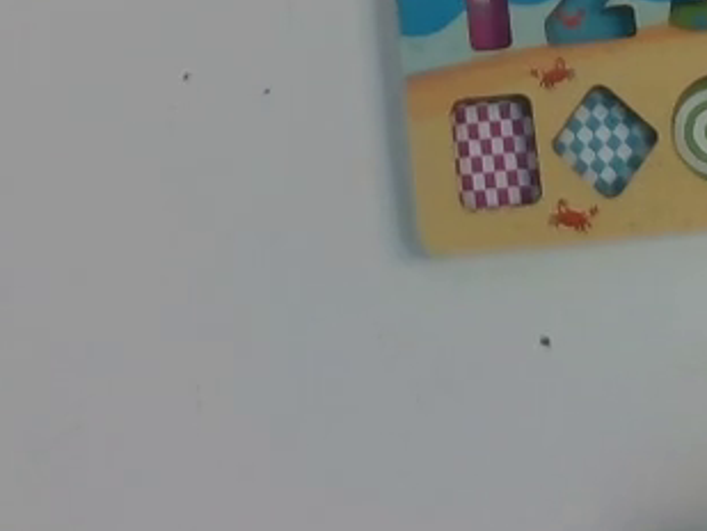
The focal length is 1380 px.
I need to know: is the surface at (513, 417) over 78 centimetres from the camera?
no
What's the camera depth reading for the surface at (26, 518)?
40.2 centimetres
For this image, determine the depth of the surface at (126, 117).
41.9 centimetres
How far is the surface at (259, 488) from me, looking through this camera?
39.8 centimetres
What is the true 3D distance from the surface at (513, 417) to the surface at (126, 117)?
14.5 centimetres
